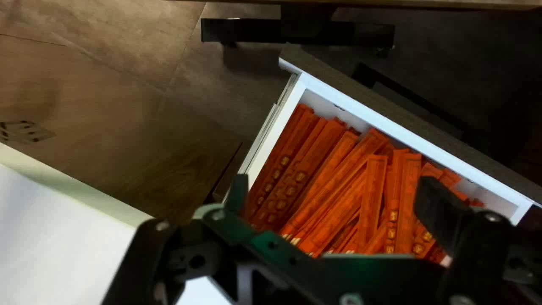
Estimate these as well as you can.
Distance of the surface at (451,65) from the lens?
Answer: From where the picture was taken, the surface at (451,65) is about 1056 mm away.
distance camera the surface at (371,173)
Answer: The distance between the lens and the surface at (371,173) is 472 mm.
Distance of the surface at (197,98) from the lens?
Answer: The depth of the surface at (197,98) is 1100 mm.
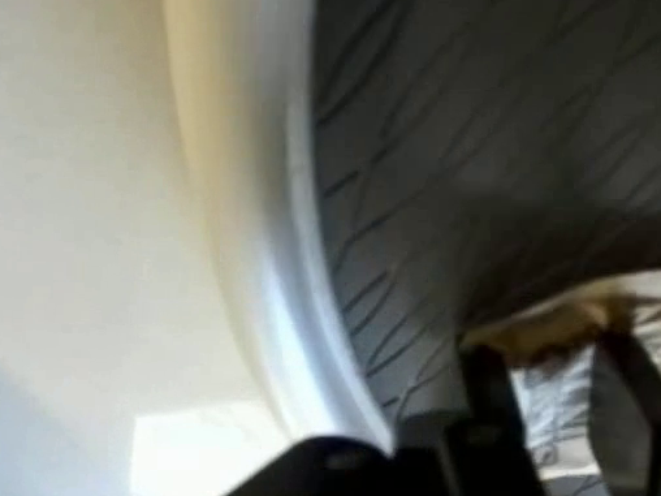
Distance of the surface at (247,324) from the lens?
Answer: From where the picture was taken, the surface at (247,324) is about 154 mm away.
distance camera the surface at (491,339)
Answer: The distance between the lens and the surface at (491,339) is 159 mm.
Distance of the surface at (562,350) from the lens?
Answer: The depth of the surface at (562,350) is 164 mm.
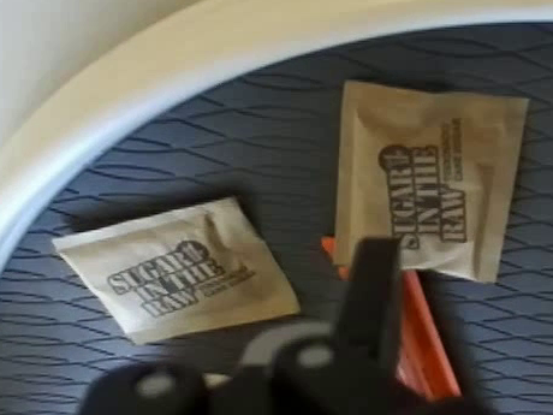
Distance of the surface at (458,188) from the lens?
Answer: From where the picture was taken, the surface at (458,188) is about 250 mm away.
distance camera the surface at (184,411)
Answer: The distance between the lens and the surface at (184,411) is 107 mm.
Distance of the surface at (313,307) from the lens?
Answer: The depth of the surface at (313,307) is 293 mm.
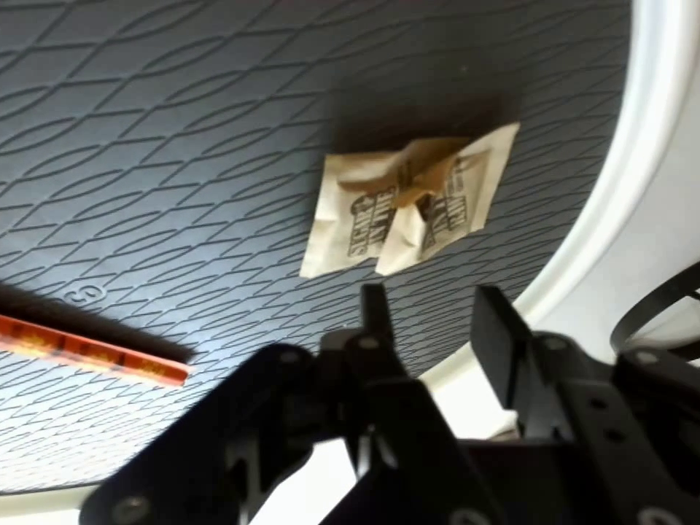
Distance of the surface at (179,237) from the lens?
Answer: From where the picture was taken, the surface at (179,237) is about 180 mm away.
distance camera the surface at (1,323)
Answer: The distance between the lens and the surface at (1,323) is 187 mm.
Distance of the surface at (514,66) from the lens?
Answer: The depth of the surface at (514,66) is 157 mm.
